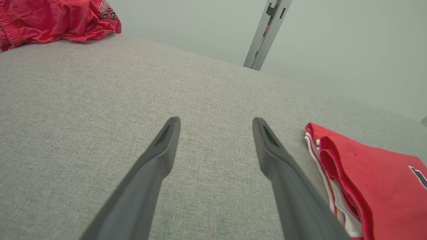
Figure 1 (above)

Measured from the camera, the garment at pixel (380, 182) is 205 millimeters away.
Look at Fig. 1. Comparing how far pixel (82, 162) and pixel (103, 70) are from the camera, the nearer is pixel (82, 162).
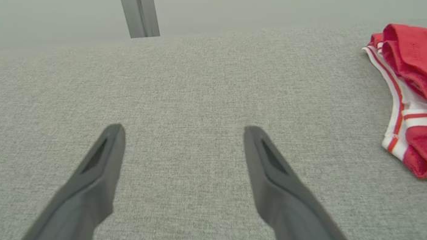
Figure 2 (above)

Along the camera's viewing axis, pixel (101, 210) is 82 millimeters out.
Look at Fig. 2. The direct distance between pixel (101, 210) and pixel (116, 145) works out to 21 millimeters.
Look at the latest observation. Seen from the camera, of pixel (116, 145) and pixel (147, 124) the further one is pixel (147, 124).
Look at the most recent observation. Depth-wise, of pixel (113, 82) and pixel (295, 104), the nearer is pixel (295, 104).
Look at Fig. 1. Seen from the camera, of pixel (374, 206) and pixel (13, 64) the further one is pixel (13, 64).
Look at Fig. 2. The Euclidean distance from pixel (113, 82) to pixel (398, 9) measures 681 millimeters.
